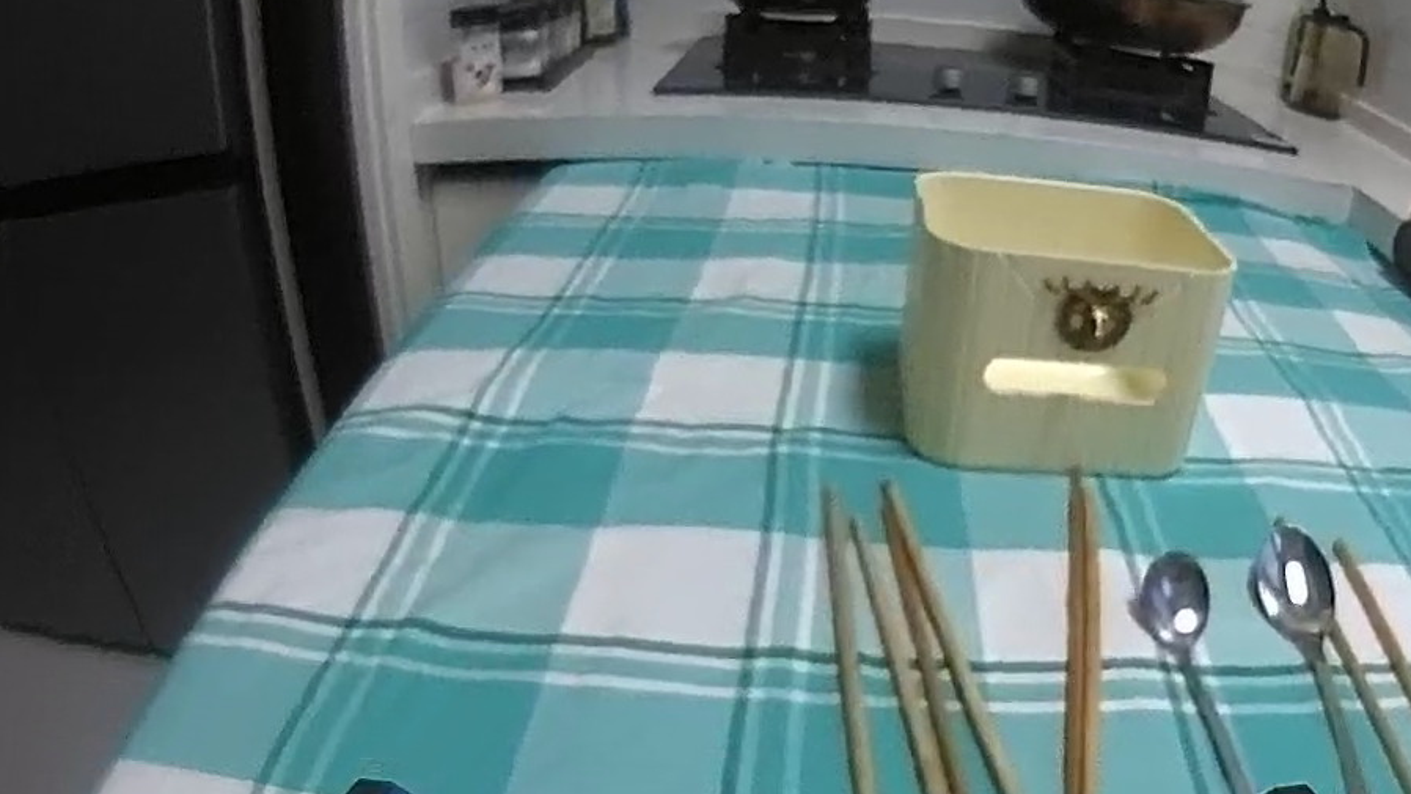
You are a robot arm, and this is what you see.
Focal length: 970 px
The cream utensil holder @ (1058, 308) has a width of sixteen centimetres.
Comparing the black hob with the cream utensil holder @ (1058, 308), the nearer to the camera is the cream utensil holder.
